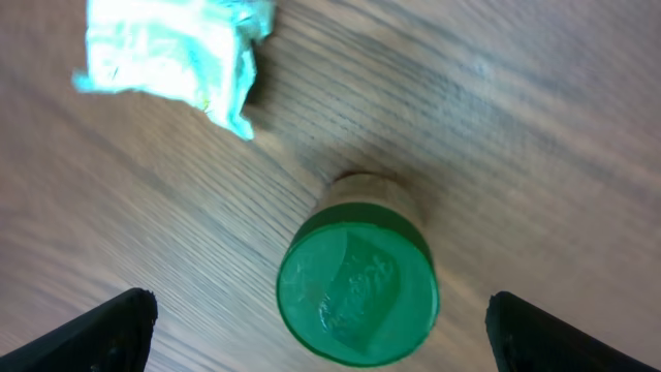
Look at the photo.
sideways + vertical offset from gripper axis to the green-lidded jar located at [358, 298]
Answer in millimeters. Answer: right: 12 millimeters / down: 23 millimeters
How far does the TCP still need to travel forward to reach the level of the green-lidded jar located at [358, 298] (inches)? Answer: about 1.1 inches
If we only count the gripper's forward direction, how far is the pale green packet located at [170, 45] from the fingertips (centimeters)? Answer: about 11.5 centimeters
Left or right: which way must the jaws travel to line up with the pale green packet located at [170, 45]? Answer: left
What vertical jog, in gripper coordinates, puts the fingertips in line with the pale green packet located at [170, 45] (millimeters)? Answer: up: 65 millimeters
